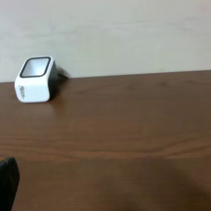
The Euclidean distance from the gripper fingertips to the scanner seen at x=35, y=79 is 44.2 cm.
